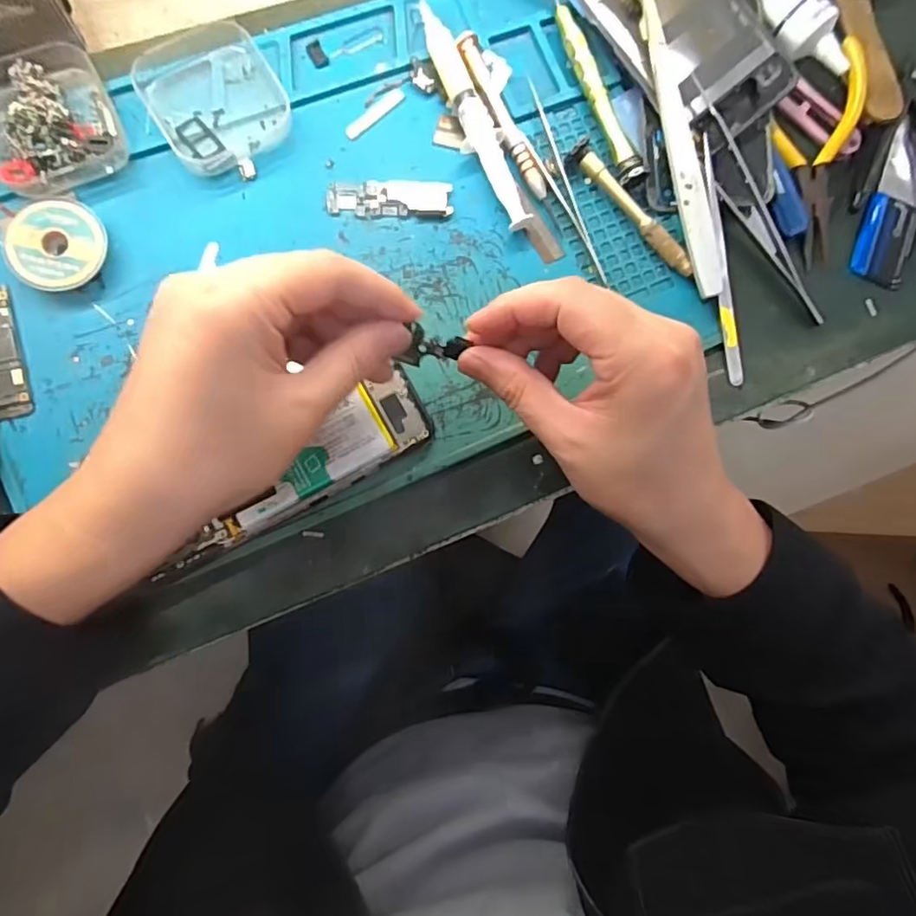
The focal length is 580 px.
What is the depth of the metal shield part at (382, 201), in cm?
30.9
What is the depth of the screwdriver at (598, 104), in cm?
32.0
